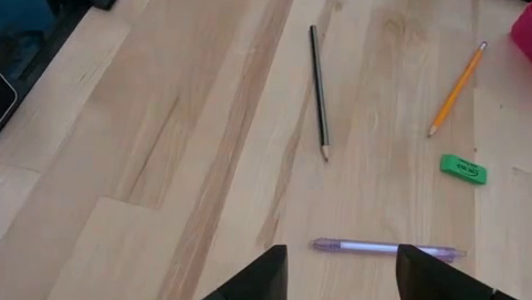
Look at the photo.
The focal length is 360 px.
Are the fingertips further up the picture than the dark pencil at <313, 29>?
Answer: no
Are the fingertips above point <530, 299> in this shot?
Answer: yes
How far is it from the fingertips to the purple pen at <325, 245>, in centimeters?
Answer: 19.1
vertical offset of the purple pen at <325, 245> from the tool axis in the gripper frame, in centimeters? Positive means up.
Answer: -8.7
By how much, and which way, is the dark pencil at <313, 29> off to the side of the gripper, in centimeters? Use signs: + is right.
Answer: -0.3
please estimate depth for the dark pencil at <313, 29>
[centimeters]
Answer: 40.1
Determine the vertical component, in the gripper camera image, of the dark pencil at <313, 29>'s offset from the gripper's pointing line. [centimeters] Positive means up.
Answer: 9.0
